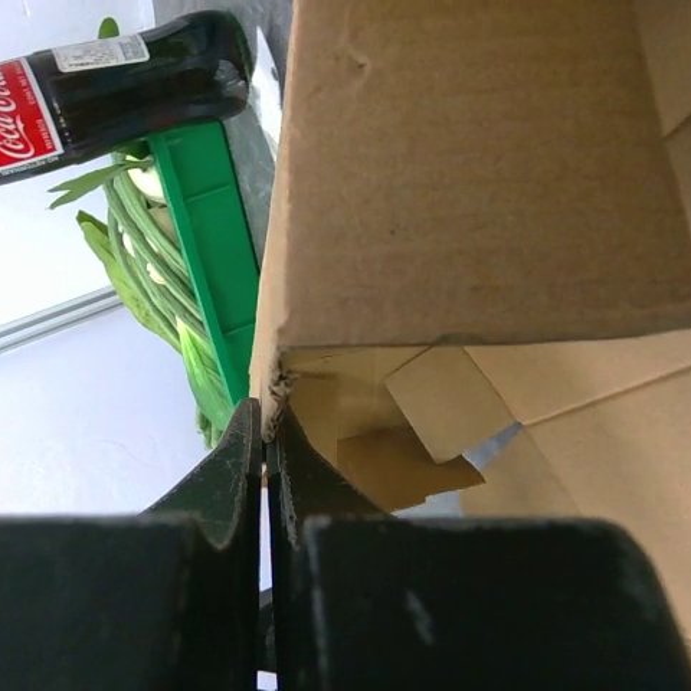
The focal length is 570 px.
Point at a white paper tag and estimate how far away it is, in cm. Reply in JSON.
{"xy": [100, 53], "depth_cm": 31.5}
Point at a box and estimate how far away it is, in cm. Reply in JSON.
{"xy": [484, 190], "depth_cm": 8.3}
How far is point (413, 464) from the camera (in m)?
0.238
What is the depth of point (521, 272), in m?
0.080
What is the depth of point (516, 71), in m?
0.086
